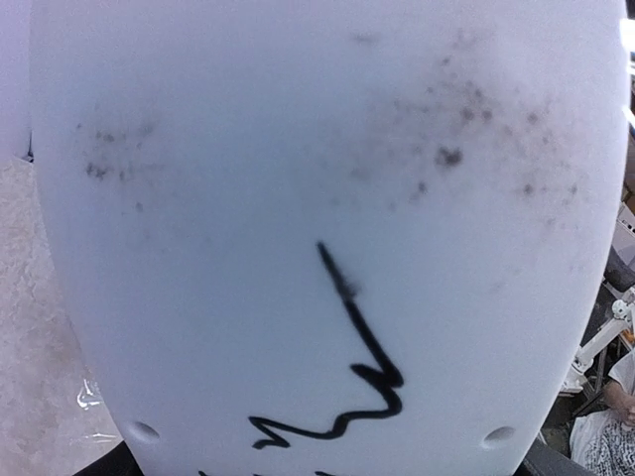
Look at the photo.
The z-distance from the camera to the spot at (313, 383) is 0.046 m.
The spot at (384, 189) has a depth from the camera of 0.037 m.
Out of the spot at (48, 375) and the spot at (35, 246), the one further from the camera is the spot at (35, 246).
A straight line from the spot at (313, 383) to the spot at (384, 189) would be 0.028 m long.
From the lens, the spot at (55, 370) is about 0.324 m away.
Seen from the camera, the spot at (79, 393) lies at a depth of 0.324 m.
